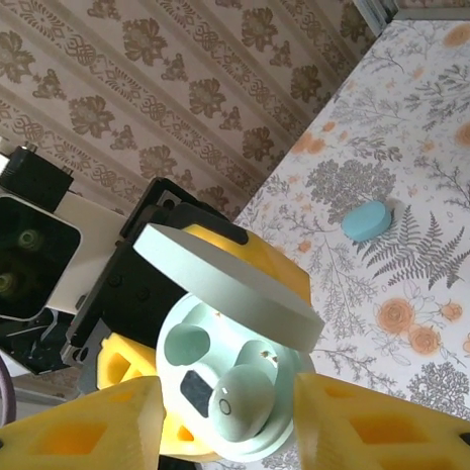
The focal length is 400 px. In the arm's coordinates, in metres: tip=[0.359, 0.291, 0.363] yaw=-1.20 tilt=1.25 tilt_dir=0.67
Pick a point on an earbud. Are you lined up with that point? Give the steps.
Earbud: pixel (241, 402)
Spot straight below the gripper: (256, 402)
Offset right in the image ≈ -0.003 m
Offset up in the image ≈ 0.000 m
Image right, in the arm's axes = (cos(yaw), sin(yaw)) = (cos(-1.20), sin(-1.20)) = (0.362, -0.932)
Image up, in the arm's axes = (-sin(yaw), cos(yaw)) = (0.932, 0.362)
Move = offset right × image right + offset up × image up = -0.003 × (0.362, -0.932) + 0.000 × (0.932, 0.362) = (-0.001, 0.003) m
Goal = tip + move = (0.359, 0.291) + (-0.001, 0.003) = (0.358, 0.294) m
Distance to move = √((-0.001)² + 0.003²) = 0.003 m
Lined up (within 0.02 m)? 0.003 < 0.02, so yes
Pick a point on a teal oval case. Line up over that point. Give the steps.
Teal oval case: pixel (367, 220)
Spot straight below the gripper: (256, 402)
Offset right in the image ≈ -0.044 m, after correcting for the viewing angle (in raw pixels, the point is right of the landing spot)
Offset up in the image ≈ 0.299 m
Image right, in the arm's axes = (cos(yaw), sin(yaw)) = (cos(-1.20), sin(-1.20)) = (0.362, -0.932)
Image up, in the arm's axes = (-sin(yaw), cos(yaw)) = (0.932, 0.362)
Move = offset right × image right + offset up × image up = -0.044 × (0.362, -0.932) + 0.299 × (0.932, 0.362) = (0.263, 0.149) m
Goal = tip + move = (0.359, 0.291) + (0.263, 0.149) = (0.622, 0.440) m
Distance to move = √(0.263² + 0.149²) = 0.302 m
Lined up before moving (within 0.02 m)? 0.302 ≥ 0.02, so no
